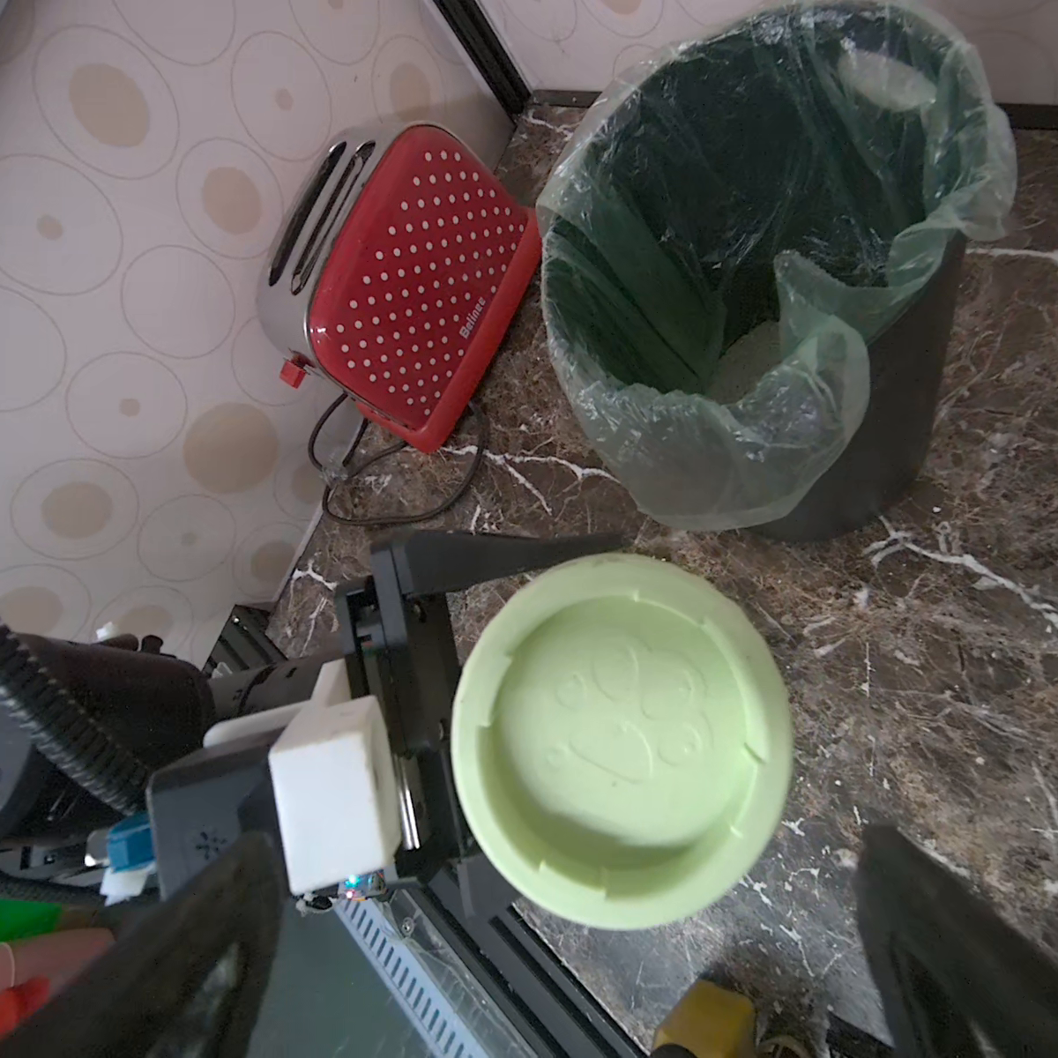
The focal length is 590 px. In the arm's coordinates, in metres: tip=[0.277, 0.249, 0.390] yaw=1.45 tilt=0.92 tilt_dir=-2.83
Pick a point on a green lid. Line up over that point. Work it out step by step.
Green lid: at (619, 707)
Spot straight below the gripper: (674, 830)
Offset right in the picture ≈ -0.008 m
Offset up in the picture ≈ 0.024 m
Picture right, in the arm's axes = (cos(yaw), sin(yaw)) = (cos(1.45), sin(1.45)) = (0.121, 0.993)
Picture up, in the arm's axes = (-sin(yaw), cos(yaw)) = (-0.993, 0.121)
Move = offset right × picture right + offset up × picture up = -0.008 × (0.121, 0.993) + 0.024 × (-0.993, 0.121) = (-0.025, -0.005) m
Goal = tip + move = (0.277, 0.249) + (-0.025, -0.005) = (0.252, 0.244) m
Distance to move = √((-0.025)² + (-0.005)²) = 0.025 m
Lined up to begin with (within 0.02 m)? 0.025 ≥ 0.02, so no
